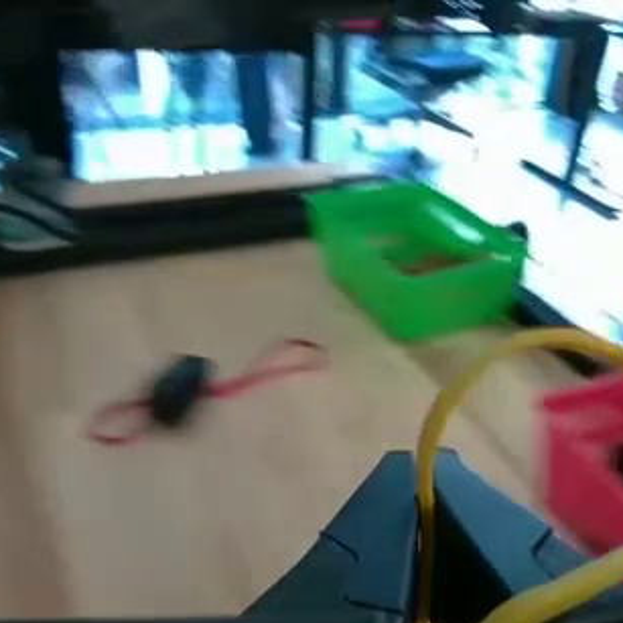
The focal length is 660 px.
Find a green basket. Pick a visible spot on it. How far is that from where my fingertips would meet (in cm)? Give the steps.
Where the fingertips would meet: pixel (426, 477), depth ≈ 10.9 cm
Green basket: pixel (433, 277), depth ≈ 41.9 cm
Forward = object depth − fingertip depth = 41.9 − 10.9 = 31.0 cm
Right of the fingertips ≈ 3.4 cm
Down from the fingertips ≈ -7.5 cm
Straight-line distance = √(forward² + right² + down²) = √(31.0² + 3.4² + (-7.5)²) = 32.1 cm
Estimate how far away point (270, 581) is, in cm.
29.0
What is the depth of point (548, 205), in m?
3.001
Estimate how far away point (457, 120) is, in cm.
365.5
